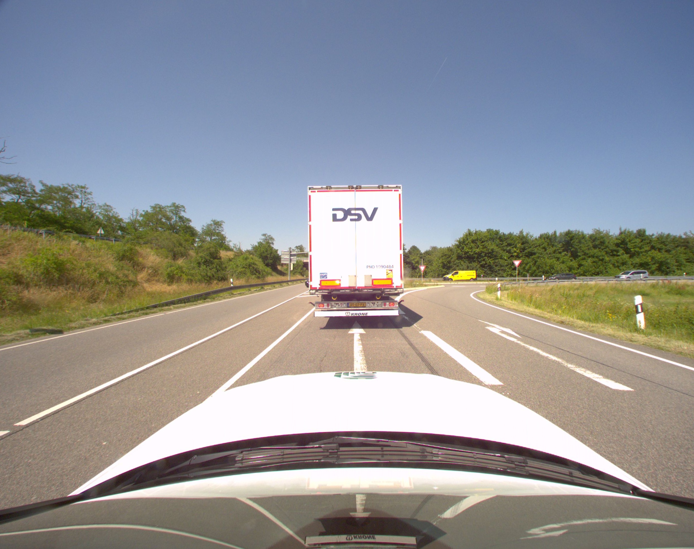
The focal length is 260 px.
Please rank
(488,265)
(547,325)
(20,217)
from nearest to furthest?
(547,325), (20,217), (488,265)

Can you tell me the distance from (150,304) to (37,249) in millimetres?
10056

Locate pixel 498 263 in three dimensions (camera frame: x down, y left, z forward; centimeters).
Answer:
(-172, -2821, 4977)

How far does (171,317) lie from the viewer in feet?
32.9

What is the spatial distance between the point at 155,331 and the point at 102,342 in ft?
3.94

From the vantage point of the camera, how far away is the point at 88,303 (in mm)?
13049

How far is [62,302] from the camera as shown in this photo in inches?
458

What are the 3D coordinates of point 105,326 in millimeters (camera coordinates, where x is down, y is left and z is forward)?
(1679, 7809, 8223)

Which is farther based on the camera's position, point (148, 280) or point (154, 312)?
point (148, 280)

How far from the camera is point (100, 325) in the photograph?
27.8 feet

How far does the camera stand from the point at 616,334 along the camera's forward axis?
21.2 ft

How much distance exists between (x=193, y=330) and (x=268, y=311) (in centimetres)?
391

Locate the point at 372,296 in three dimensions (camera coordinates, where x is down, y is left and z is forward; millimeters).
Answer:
(807, -720, 9083)

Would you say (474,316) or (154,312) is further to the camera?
(154,312)

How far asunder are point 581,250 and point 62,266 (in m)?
71.4

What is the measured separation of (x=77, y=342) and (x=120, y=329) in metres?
1.59

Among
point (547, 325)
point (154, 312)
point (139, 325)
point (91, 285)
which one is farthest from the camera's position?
point (91, 285)

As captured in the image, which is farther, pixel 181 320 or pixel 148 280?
pixel 148 280

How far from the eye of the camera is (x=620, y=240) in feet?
166

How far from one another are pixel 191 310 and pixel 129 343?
20.7 ft

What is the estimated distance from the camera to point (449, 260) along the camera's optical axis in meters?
54.1

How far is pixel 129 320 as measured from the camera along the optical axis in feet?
30.7

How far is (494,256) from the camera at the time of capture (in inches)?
1962
